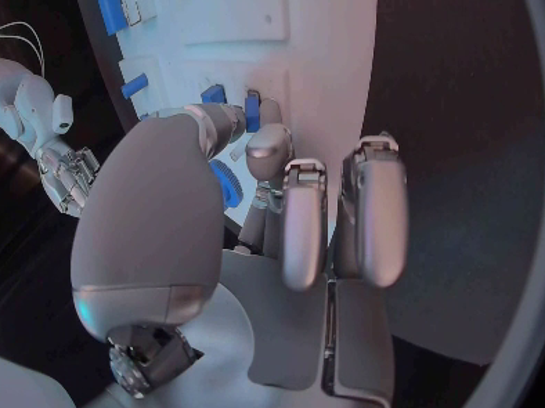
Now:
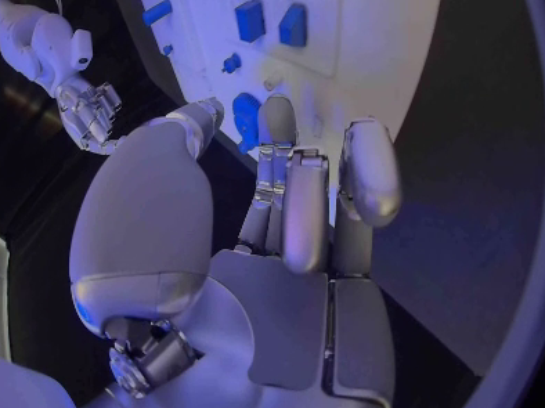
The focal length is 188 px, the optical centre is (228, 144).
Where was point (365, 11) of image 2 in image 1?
[308, 92]
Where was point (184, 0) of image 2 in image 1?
[159, 77]
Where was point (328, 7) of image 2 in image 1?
[277, 92]
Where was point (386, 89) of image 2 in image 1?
[333, 153]
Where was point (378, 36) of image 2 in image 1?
[321, 111]
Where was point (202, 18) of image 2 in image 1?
[175, 95]
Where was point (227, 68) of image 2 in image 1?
hidden
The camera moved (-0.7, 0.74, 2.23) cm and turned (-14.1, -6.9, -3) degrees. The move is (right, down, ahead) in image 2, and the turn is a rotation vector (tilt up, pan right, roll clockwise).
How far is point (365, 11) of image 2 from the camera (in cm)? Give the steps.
Match in image 1: (308, 92)
Lens distortion: too large to triangulate
Estimated depth ≈ 7.7 cm
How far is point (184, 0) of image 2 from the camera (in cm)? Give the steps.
Match in image 1: (159, 77)
Lens distortion: too large to triangulate
Estimated depth ≈ 20.2 cm
